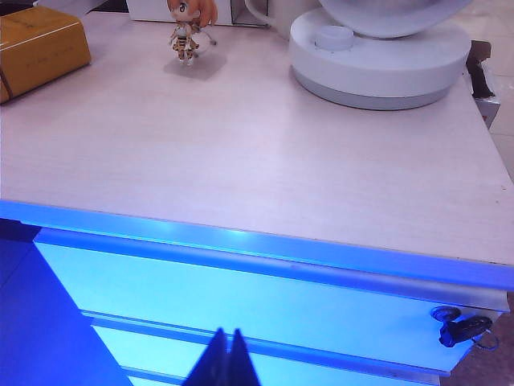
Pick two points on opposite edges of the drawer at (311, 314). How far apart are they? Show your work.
True size ≈ 41.5 cm
Edge pixels: (52, 268), (471, 344)
Size in pixels = √((471 − 52)² + (344 − 268)²) = 426 px
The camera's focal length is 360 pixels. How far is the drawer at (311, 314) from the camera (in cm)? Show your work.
Depth = focal length × true size / size in pixels = 360 × 41.5 / 426 = 35.1 cm
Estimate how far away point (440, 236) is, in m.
0.273
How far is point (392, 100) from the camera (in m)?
0.386
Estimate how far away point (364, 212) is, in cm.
29.1
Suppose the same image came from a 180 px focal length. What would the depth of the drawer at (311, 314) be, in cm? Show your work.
Depth = focal length × true size / size in pixels = 180 × 41.5 / 426 = 17.5 cm
